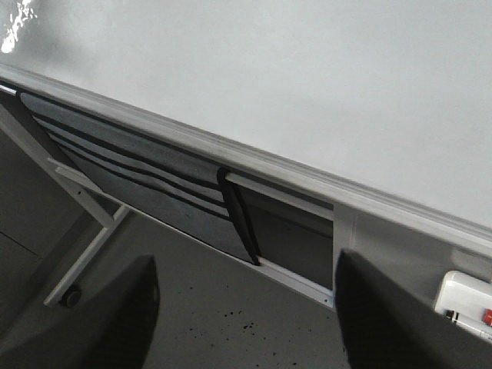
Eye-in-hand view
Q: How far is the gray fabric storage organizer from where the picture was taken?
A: about 52.1 centimeters
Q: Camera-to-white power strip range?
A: about 35.2 centimeters
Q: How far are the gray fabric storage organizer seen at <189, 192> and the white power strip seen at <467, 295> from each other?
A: about 34.3 centimeters
